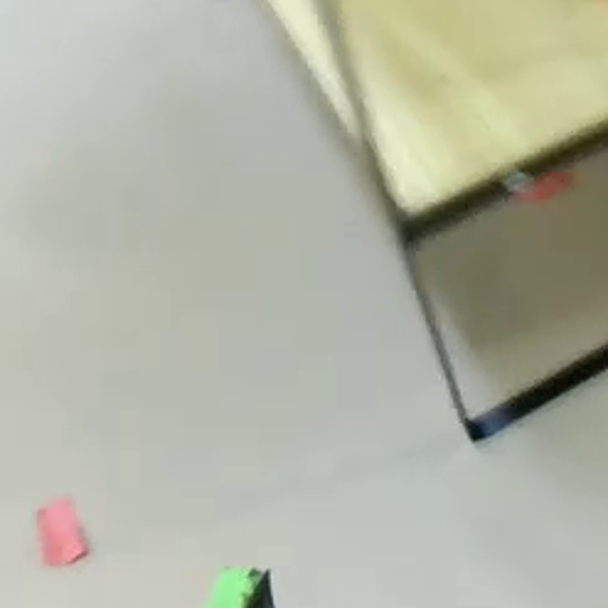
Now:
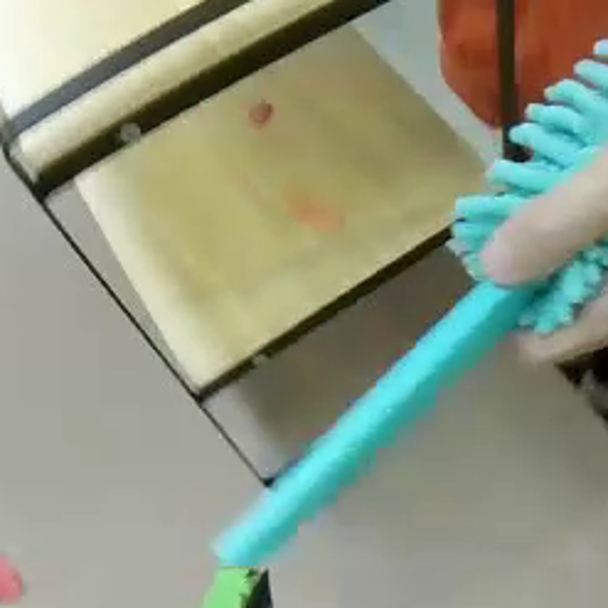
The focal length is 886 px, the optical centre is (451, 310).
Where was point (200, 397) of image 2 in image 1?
[412, 234]
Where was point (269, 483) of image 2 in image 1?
[471, 424]
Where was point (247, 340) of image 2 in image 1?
[500, 149]
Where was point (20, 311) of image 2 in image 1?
[142, 188]
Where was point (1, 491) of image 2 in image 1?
[82, 416]
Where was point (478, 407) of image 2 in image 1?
out of view
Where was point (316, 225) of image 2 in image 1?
out of view
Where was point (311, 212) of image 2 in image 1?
out of view
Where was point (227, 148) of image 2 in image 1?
out of view
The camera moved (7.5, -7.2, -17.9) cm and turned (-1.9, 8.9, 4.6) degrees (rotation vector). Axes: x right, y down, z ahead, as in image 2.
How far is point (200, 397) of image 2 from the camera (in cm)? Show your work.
Same point in image 1: (412, 234)
Lens distortion: too large to triangulate
Estimated depth: about 43.2 cm
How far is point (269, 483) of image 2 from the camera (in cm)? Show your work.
Same point in image 1: (471, 424)
Lens distortion: small
Without the rotation = (471, 424) rotated by (1.9, -8.9, -4.6) degrees = (341, 399)
Shift in y = 399 - 483 = -84 px
Pixels from centre = 399 - 310 = 89 px
Depth = (focal length * move down - pixels from centre * move ahead) / shift = (886 * (-7.2) - 89 * (-17.9)) / (-84) = (-6379.2 - (-1593.1)) / (-84) = -4786.1 / (-84) = 57.0 cm
